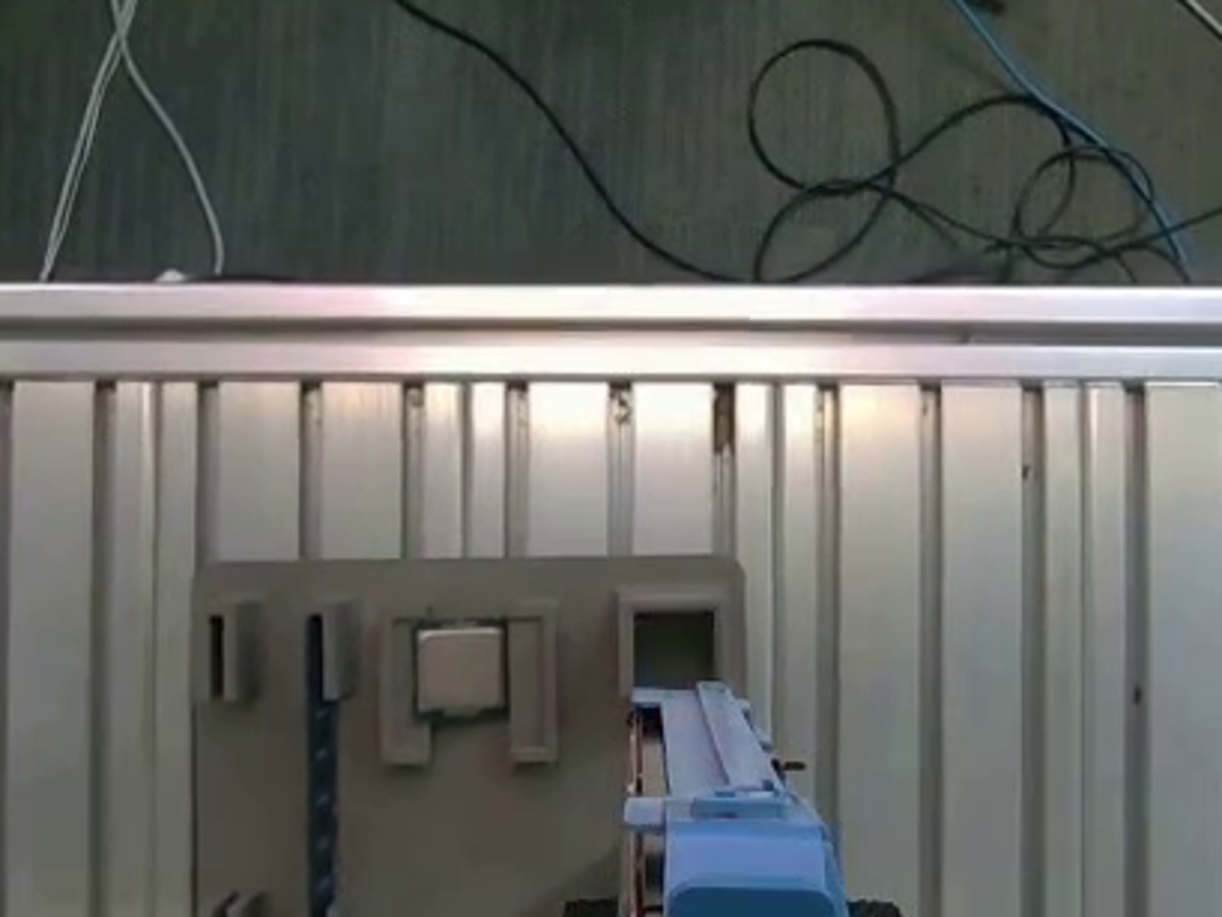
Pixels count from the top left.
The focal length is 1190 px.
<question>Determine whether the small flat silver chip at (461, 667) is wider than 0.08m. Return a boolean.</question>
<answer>false</answer>
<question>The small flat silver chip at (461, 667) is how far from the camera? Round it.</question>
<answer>about 44cm</answer>
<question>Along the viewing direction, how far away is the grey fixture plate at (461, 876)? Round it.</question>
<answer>about 44cm</answer>
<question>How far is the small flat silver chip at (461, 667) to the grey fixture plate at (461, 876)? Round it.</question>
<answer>about 8cm</answer>
